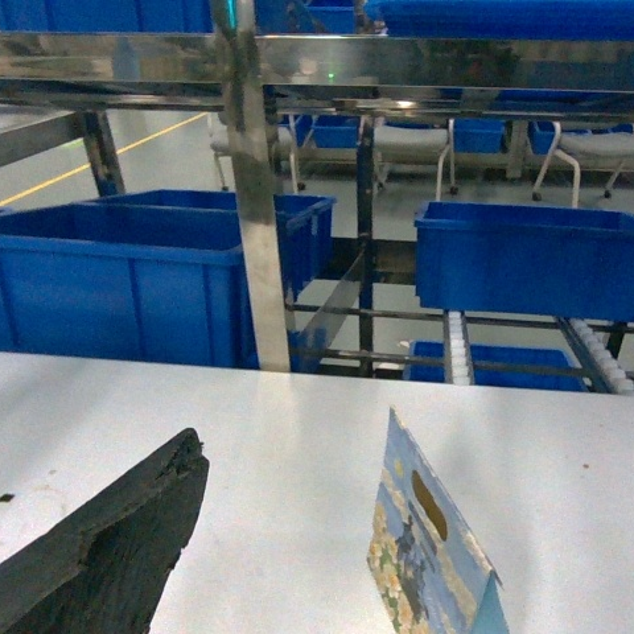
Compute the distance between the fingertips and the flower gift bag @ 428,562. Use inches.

9.5 in

